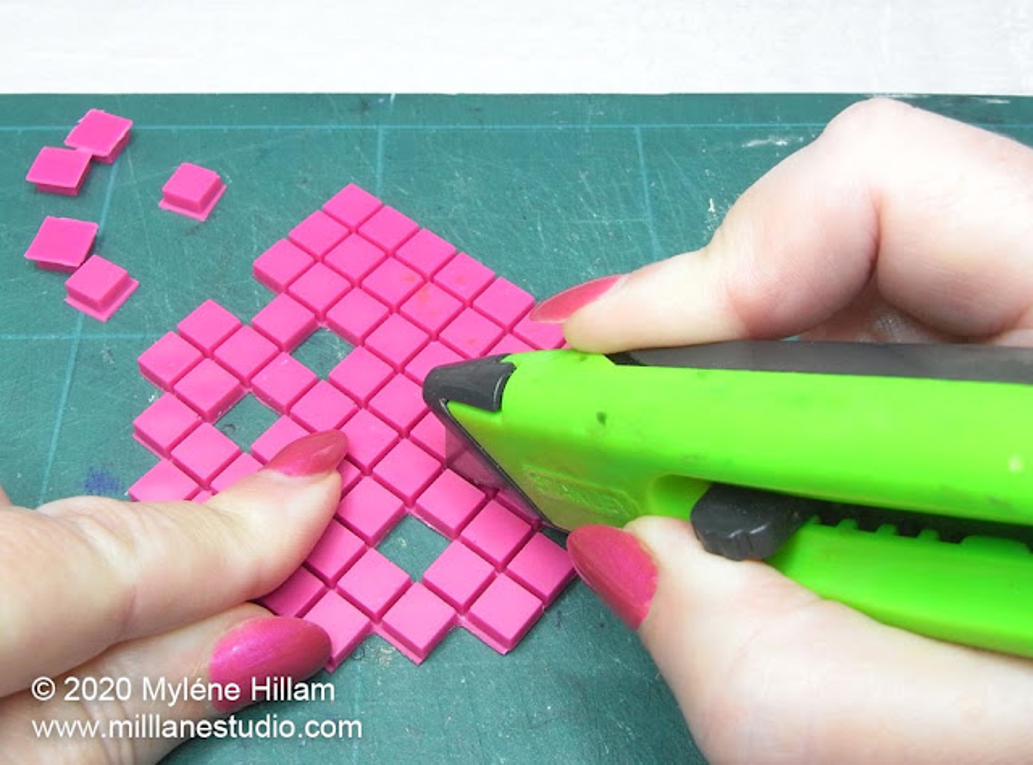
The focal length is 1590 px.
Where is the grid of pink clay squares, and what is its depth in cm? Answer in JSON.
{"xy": [376, 418], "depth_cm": 21.8}
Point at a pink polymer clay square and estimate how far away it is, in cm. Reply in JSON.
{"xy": [418, 622], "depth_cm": 20.5}
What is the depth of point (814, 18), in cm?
27.9
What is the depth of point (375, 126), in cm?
25.4
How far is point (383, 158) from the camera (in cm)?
25.0
